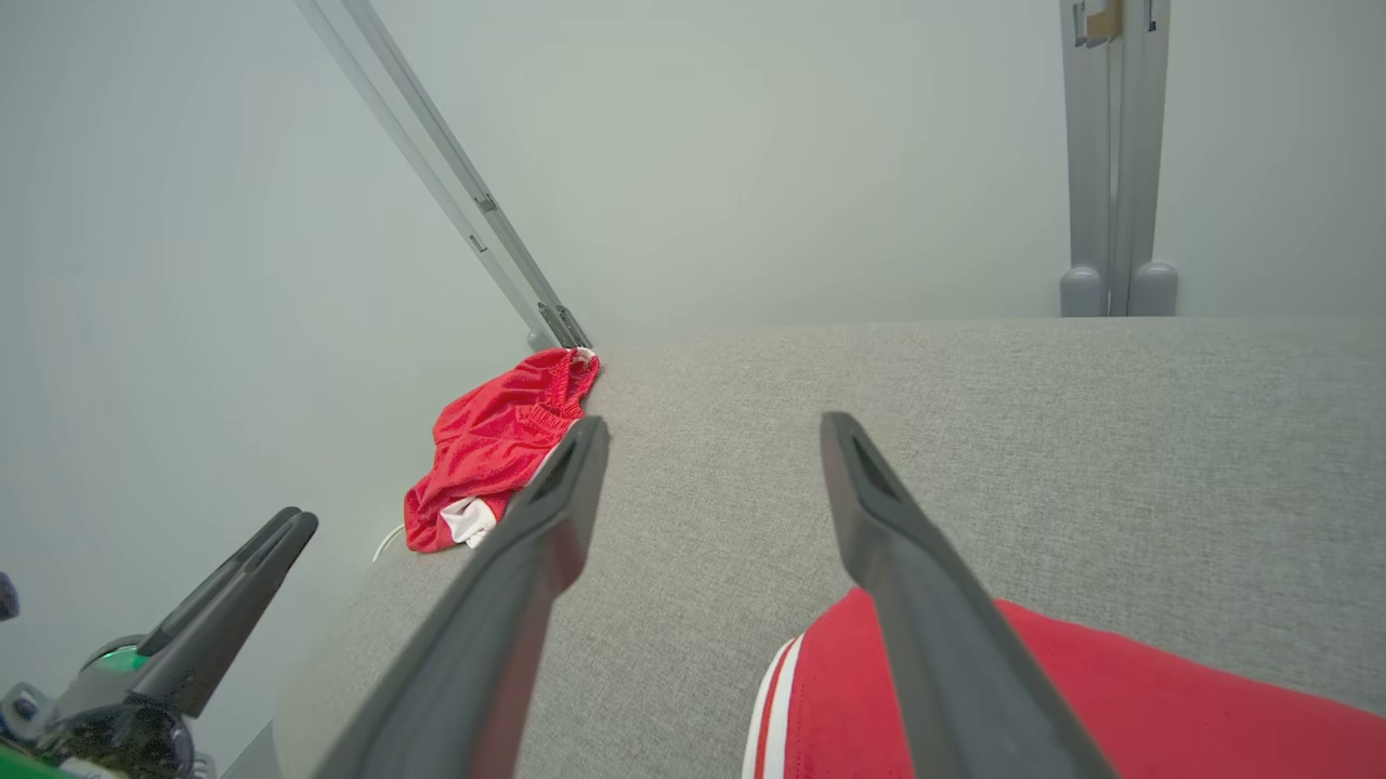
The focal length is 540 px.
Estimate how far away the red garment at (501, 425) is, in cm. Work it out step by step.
Physical size ≈ 23.9 cm
Endpoints: (407, 543), (564, 348)
Apparent size = √((564 - 407)² + (543 - 348)²) = 250 px
Depth = focal length · physical size / apparent size = 540 · 23.9 / 250 = 51.6 cm
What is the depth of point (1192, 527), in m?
0.223
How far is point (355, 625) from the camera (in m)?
0.437
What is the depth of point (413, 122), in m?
0.929
